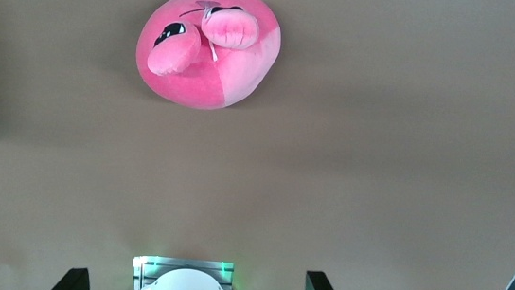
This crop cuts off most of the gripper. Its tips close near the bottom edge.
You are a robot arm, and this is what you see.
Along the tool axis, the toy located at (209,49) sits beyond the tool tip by 9 inches.
